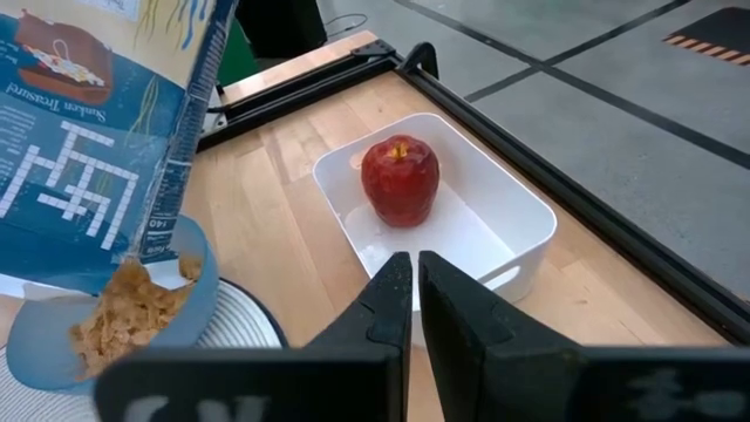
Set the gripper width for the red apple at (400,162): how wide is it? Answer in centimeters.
7.1
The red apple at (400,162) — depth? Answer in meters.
0.339
